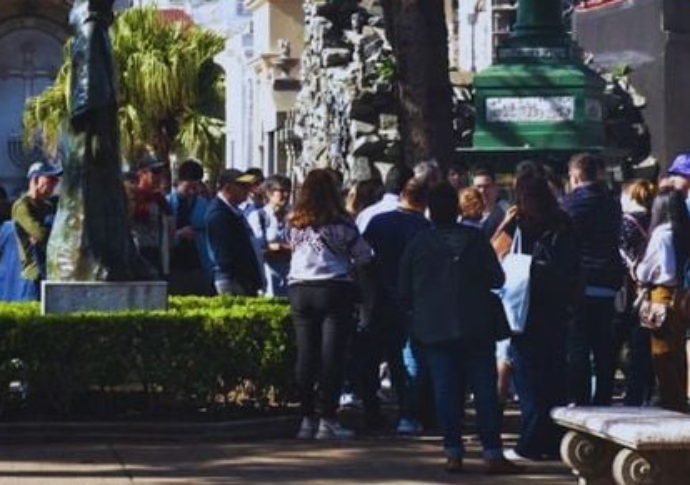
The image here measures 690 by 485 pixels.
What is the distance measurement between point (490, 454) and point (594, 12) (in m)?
20.5

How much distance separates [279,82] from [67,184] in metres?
27.5

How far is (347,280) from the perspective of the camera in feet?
48.2

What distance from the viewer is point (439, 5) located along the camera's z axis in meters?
20.5

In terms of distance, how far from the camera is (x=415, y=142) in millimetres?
20530

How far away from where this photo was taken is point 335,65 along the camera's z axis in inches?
1129

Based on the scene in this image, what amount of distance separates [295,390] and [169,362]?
882 millimetres

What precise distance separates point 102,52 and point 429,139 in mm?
4825

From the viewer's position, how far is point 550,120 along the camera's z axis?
2222cm

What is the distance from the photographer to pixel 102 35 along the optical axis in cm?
1621

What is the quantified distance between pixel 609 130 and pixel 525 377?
10989 mm

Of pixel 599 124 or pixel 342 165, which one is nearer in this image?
pixel 599 124

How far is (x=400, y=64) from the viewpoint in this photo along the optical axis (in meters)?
20.7

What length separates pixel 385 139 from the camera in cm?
2604

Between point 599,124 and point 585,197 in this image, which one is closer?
point 585,197

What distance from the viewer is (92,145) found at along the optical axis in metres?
16.2

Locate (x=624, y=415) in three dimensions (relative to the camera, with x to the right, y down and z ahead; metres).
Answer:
(1.19, 0.74, 10.67)

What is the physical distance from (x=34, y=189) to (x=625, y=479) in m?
8.85

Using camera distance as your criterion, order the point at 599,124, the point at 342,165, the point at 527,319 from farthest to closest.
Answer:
the point at 342,165 → the point at 599,124 → the point at 527,319

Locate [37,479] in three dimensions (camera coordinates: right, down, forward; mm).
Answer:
(-1607, 1234, 13088)

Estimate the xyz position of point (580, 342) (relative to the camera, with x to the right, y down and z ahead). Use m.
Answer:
(1.42, 0.60, 15.01)

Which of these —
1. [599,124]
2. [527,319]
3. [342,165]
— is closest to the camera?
[527,319]

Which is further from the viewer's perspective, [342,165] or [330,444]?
[342,165]
